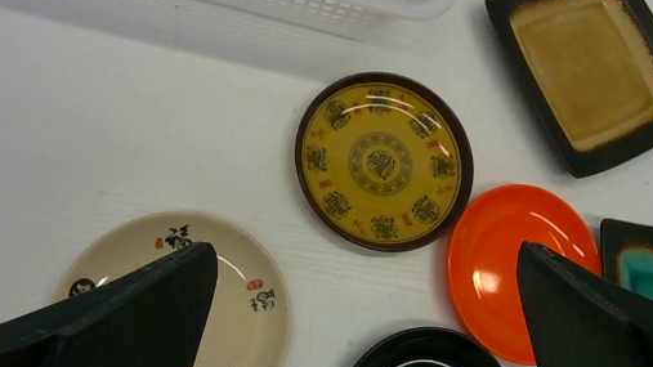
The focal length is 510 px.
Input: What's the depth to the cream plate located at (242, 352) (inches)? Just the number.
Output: 13.6
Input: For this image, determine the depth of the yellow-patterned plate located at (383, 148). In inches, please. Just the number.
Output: 16.4
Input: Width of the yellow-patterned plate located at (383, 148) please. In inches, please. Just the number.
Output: 5.9
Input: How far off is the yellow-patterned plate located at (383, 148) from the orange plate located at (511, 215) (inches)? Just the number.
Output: 5.0
